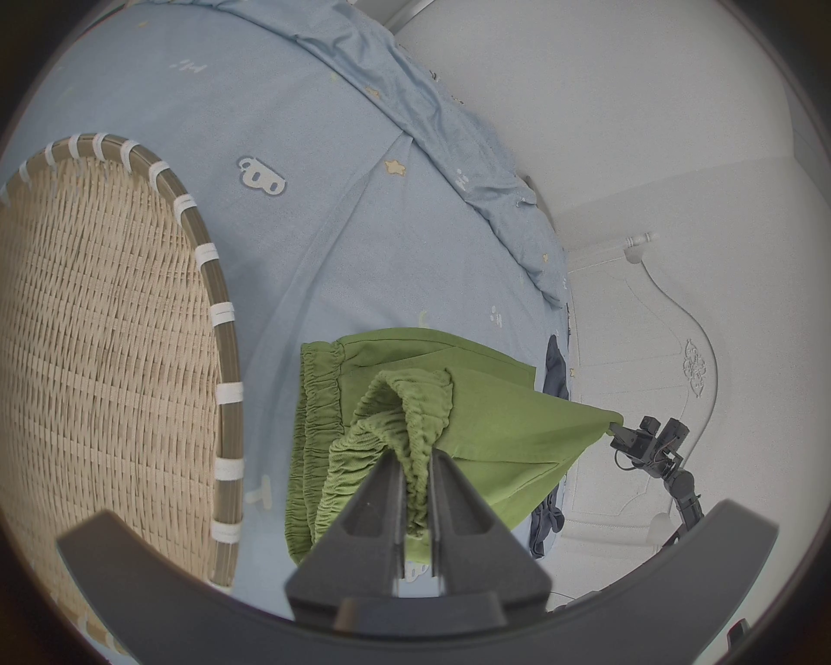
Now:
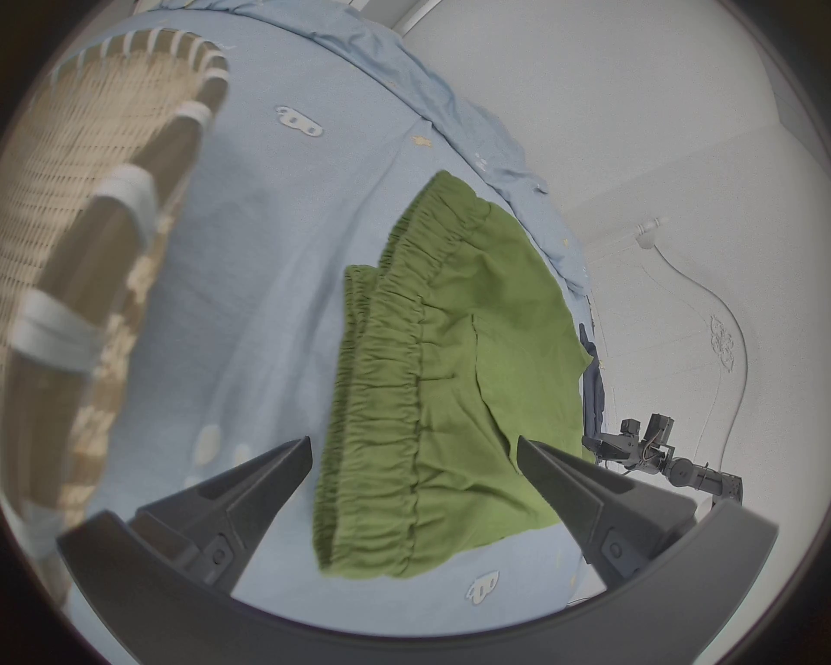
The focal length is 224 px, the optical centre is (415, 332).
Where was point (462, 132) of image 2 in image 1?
[445, 148]
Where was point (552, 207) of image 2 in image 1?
[537, 220]
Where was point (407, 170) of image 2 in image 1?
[372, 214]
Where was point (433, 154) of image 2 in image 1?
[405, 184]
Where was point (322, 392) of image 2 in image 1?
[285, 444]
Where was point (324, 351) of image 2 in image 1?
[286, 416]
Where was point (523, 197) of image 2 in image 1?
[504, 213]
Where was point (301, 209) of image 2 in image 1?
[261, 294]
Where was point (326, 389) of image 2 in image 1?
[288, 441]
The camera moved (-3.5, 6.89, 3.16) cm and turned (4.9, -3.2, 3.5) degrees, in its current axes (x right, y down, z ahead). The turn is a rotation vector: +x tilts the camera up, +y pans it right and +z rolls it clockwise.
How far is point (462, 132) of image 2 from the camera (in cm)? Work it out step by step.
Match in image 1: (445, 148)
Lens distortion: too large to triangulate
Depth ~ 34.3 cm
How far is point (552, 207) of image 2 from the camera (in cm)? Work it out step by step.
Match in image 1: (537, 220)
Lens distortion: too large to triangulate
Depth ~ 57.3 cm
